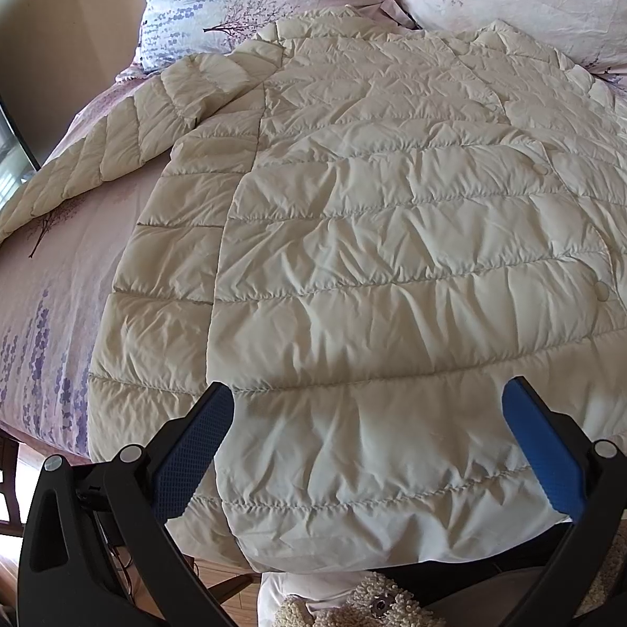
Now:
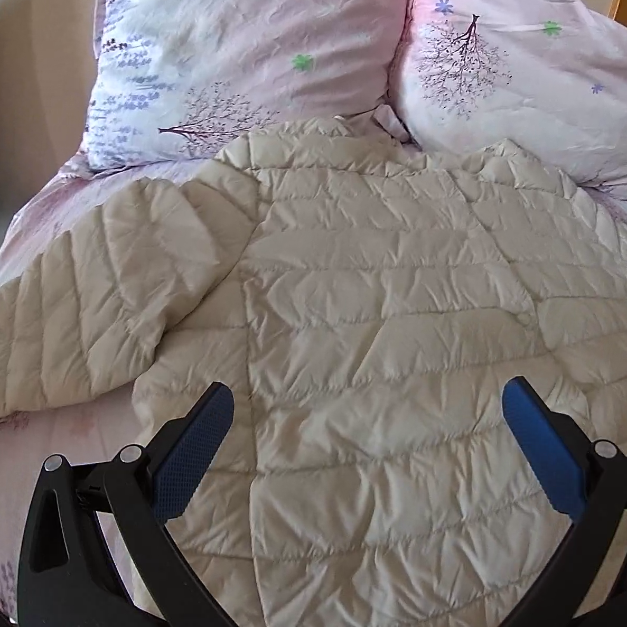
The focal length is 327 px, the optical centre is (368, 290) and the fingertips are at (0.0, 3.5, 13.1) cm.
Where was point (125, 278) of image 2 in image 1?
[177, 96]
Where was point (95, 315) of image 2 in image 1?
[152, 119]
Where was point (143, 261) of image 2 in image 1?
[193, 87]
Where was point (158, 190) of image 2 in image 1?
[205, 57]
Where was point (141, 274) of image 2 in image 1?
[190, 92]
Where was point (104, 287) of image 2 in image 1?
[161, 105]
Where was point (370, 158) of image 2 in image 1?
[373, 30]
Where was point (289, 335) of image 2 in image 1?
[294, 110]
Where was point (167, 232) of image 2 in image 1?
[211, 74]
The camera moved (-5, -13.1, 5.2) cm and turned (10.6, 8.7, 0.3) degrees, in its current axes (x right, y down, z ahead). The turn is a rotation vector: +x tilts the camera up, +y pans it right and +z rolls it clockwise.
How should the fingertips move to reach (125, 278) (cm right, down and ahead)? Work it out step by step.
In image 1: (177, 96)
Lens distortion: too large to triangulate
Depth by eye ≈ 17.8 cm
Right of the camera ≈ -16.7 cm
Down from the camera ≈ -0.8 cm
Offset = (right, down, depth) − fingertips = (-16.7, -0.8, 17.8) − (0.0, 3.5, 13.1) = (-16.7, -4.3, 4.7) cm
Between the fingers? no
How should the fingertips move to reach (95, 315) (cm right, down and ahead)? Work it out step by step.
In image 1: (152, 119)
Lens distortion: too large to triangulate
Depth by eye ≈ 16.2 cm
Right of the camera ≈ -18.4 cm
Down from the camera ≈ 1.7 cm
Offset = (right, down, depth) − fingertips = (-18.4, 1.7, 16.2) − (0.0, 3.5, 13.1) = (-18.4, -1.8, 3.1) cm
Between the fingers? no
